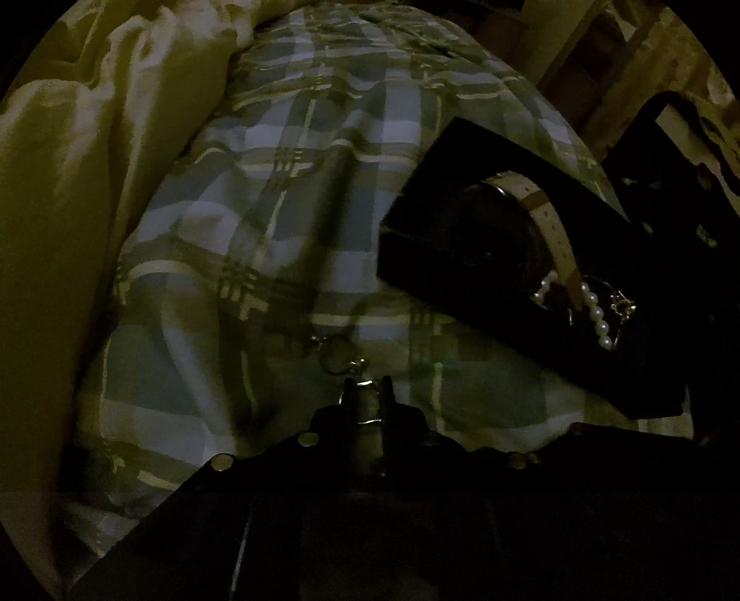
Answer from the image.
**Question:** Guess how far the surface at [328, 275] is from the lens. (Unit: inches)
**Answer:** 5.0

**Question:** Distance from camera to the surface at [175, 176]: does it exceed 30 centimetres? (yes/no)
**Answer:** no

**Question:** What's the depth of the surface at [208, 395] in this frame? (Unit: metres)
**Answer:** 0.076

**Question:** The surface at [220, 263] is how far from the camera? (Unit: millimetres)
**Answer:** 96

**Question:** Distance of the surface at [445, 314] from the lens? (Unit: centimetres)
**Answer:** 13.0

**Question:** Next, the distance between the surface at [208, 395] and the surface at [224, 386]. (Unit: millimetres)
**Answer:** 8

